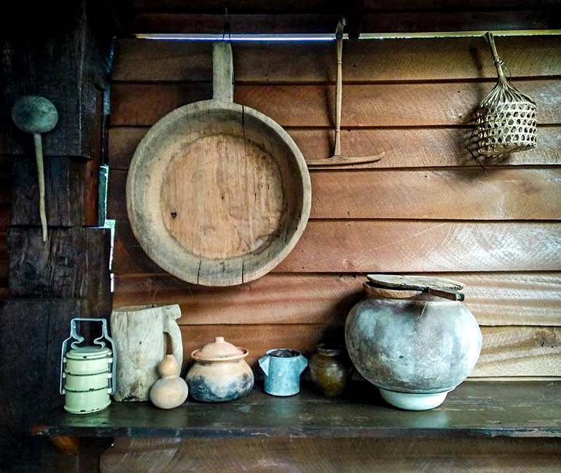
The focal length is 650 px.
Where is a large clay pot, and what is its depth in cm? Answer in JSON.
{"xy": [413, 339], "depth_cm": 163.4}
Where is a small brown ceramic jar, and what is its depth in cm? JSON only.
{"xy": [330, 369], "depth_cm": 179.5}
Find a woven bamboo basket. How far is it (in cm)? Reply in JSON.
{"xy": [505, 116], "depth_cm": 177.0}
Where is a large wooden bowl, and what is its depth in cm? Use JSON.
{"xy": [218, 189], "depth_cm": 190.4}
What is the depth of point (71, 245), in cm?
176.9
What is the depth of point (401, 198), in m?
1.926
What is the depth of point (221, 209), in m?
1.901
